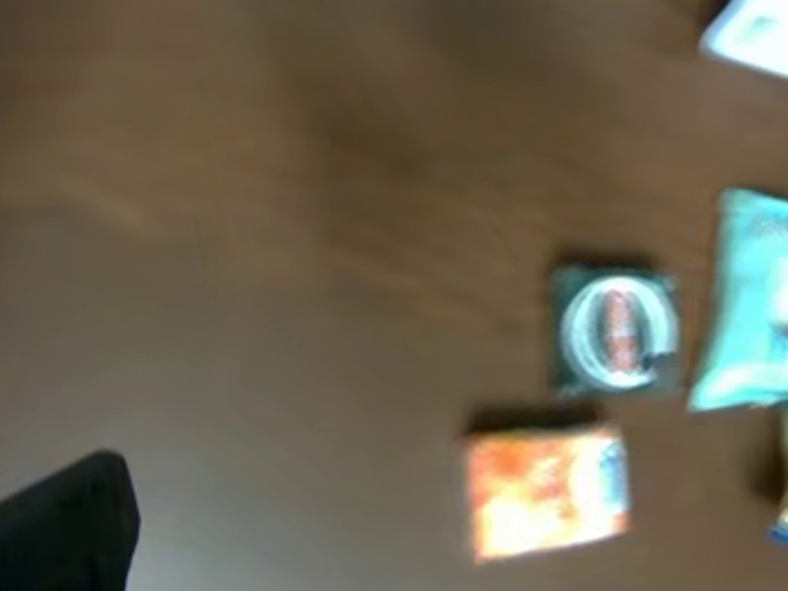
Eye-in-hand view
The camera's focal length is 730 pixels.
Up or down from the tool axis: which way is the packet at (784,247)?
Down
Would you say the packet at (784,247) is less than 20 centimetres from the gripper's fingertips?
No
